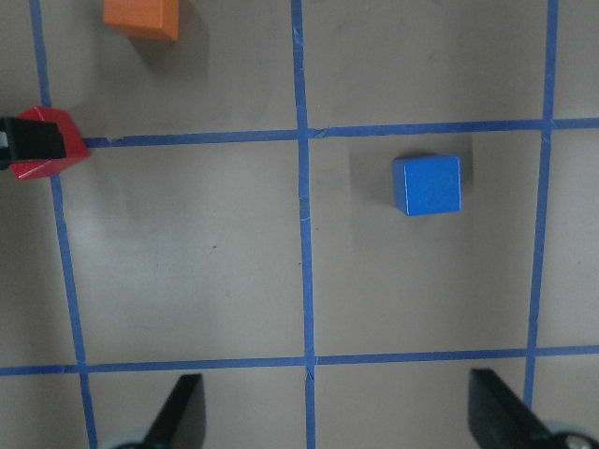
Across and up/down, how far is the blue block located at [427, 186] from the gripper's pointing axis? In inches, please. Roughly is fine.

It's 4 inches right and 3 inches up.

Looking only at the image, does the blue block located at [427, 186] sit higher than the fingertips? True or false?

True.

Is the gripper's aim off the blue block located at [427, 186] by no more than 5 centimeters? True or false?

False

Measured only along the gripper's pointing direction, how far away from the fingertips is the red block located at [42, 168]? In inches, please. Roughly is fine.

Something like 9 inches.

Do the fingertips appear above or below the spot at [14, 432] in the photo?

The fingertips appear above the spot at [14, 432] in the photo.

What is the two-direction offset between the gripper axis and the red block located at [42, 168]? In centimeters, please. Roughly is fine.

You'd move 24 centimeters left and 9 centimeters up.

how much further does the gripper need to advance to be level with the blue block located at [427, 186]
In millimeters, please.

Roughly 230 millimeters.

